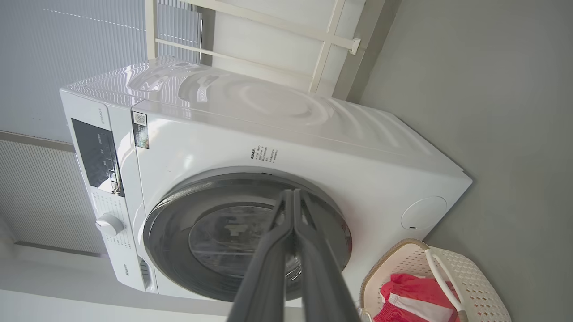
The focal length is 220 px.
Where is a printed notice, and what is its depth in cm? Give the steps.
Position in the image: (263, 153)
Edges: (251, 151), (276, 156)
Size in the image = √((276 - 251)² + (156 - 151)²) = 25 px
Physical size ≈ 4.7 cm
Depth = focal length × physical size / size in the image = 220 × 4.7 / 25 = 41.4 cm
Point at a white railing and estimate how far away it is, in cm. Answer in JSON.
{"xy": [327, 37], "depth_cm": 105.5}
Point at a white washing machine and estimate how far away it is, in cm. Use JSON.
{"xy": [199, 137], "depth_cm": 38.4}
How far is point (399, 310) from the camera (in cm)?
43.3
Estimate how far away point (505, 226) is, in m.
0.389
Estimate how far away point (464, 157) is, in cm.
49.5
